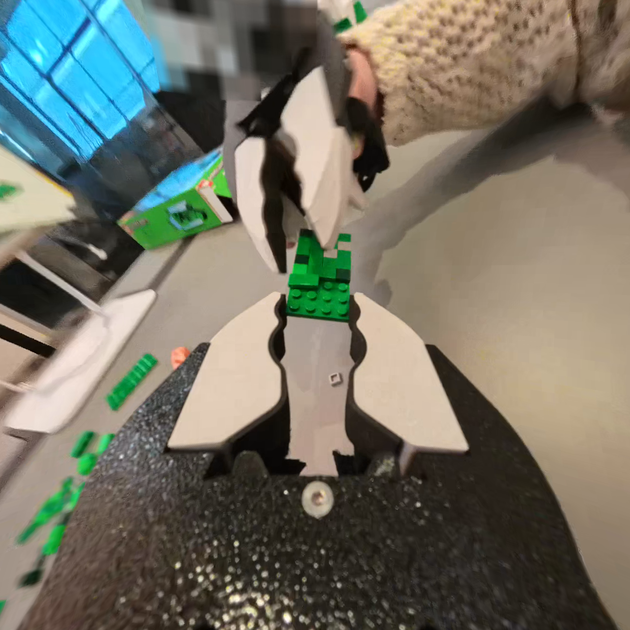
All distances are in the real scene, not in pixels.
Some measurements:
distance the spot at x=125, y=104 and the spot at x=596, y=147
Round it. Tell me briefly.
I'd say 552cm.
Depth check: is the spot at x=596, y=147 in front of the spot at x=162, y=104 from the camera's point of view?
yes
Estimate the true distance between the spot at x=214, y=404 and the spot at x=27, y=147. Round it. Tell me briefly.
Estimated: 594cm.
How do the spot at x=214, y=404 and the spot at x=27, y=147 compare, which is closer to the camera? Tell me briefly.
the spot at x=214, y=404
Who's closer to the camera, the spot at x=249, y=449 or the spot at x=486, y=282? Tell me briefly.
That's the spot at x=249, y=449.
